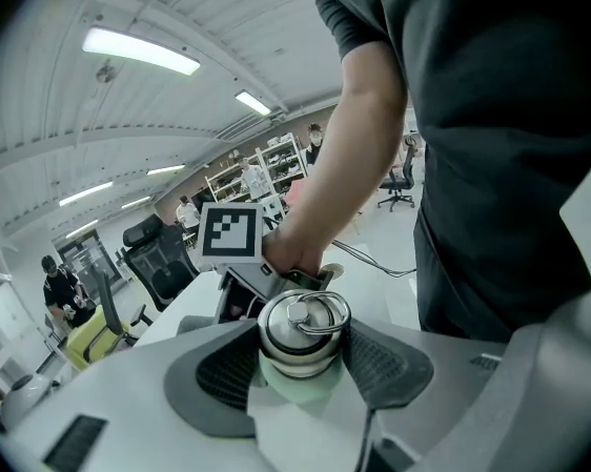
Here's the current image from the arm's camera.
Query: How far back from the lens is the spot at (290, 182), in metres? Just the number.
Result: 4.22
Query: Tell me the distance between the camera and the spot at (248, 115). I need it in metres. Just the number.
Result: 3.35
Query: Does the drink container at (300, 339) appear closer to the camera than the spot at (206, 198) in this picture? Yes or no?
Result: Yes
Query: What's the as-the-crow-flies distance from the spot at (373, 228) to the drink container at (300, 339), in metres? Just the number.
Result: 2.38
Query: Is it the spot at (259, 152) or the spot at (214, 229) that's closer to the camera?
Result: spot at (214, 229)
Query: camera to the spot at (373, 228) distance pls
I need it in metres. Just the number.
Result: 2.17
